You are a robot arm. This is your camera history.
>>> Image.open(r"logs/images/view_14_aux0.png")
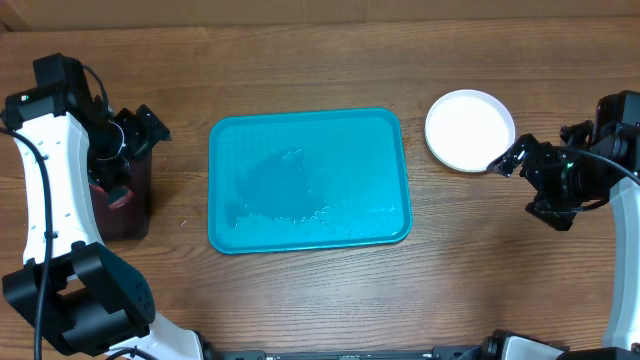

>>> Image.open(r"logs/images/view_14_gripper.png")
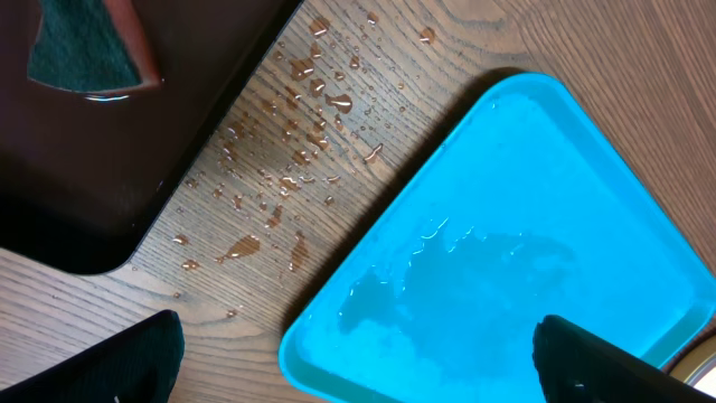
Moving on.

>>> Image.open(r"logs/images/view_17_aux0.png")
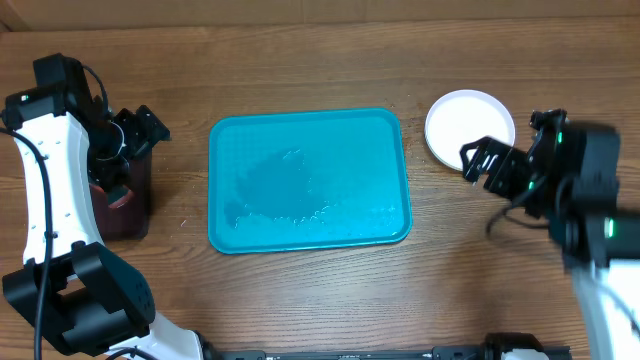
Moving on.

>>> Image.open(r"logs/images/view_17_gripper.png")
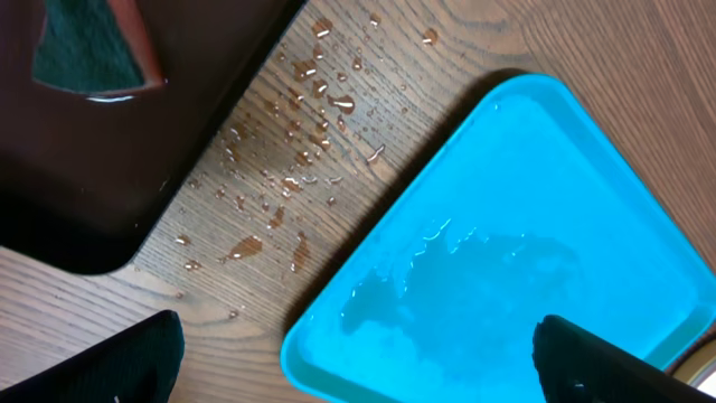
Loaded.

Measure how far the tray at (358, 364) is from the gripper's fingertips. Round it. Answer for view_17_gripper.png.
About 24 cm.

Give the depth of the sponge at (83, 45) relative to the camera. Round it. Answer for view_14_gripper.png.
About 16 cm.

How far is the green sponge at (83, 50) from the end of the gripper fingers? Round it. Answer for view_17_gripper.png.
About 18 cm.

